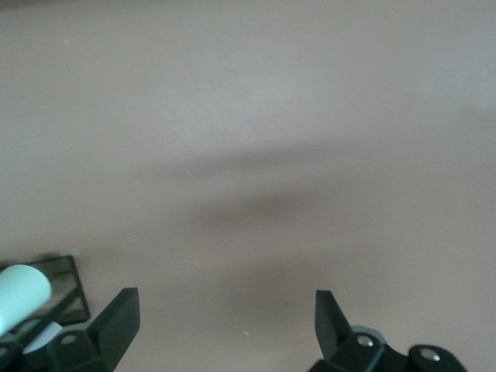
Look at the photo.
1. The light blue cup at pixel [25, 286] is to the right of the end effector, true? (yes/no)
no
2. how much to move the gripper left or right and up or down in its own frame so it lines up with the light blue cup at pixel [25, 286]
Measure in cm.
31.3cm to the left, 11.5cm down
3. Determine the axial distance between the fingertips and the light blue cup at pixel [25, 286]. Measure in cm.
25.9cm
